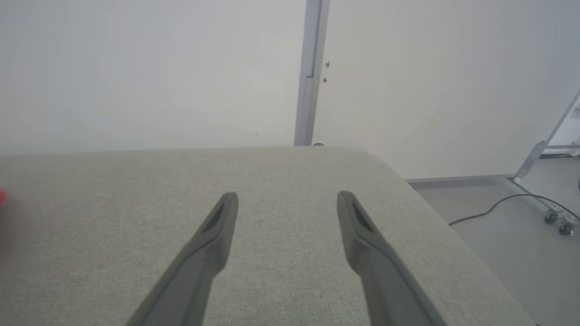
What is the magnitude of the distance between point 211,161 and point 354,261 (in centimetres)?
34.8

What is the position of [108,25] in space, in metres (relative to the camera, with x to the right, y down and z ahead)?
(-0.349, -0.264, 0.437)

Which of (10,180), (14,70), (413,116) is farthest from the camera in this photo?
(413,116)

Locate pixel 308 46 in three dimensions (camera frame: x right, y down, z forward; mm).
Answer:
(44, -278, 574)

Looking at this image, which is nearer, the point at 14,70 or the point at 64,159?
the point at 64,159

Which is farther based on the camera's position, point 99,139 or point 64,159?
point 99,139

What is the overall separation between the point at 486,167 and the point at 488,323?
0.992m

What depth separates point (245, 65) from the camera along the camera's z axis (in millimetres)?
541

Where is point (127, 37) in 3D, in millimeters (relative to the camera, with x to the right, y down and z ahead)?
(-321, -249, 456)

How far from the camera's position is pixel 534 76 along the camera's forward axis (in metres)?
0.787

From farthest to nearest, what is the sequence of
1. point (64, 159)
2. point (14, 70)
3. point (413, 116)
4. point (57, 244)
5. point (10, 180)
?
point (413, 116) → point (14, 70) → point (64, 159) → point (10, 180) → point (57, 244)

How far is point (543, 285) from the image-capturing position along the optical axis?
26.46 inches

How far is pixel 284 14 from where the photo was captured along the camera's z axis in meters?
0.505

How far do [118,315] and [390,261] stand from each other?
22.1cm

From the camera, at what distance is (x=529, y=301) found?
2.076ft

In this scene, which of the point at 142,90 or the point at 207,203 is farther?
the point at 142,90

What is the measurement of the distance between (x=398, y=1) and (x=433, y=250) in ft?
1.892

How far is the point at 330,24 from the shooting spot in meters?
0.568

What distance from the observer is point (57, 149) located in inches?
20.70

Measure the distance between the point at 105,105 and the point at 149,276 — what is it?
465 millimetres

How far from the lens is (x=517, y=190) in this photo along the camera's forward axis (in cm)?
105.1

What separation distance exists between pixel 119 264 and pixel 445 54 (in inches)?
33.49

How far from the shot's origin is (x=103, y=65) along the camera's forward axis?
47.0 cm
